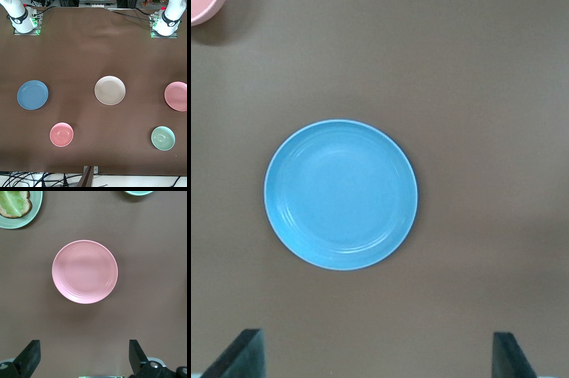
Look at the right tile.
What's the actual width across the blue plate at pixel 341,194?
=> about 20.4 centimeters
Camera distance of the blue plate at pixel 341,194?
=> about 52.7 centimeters
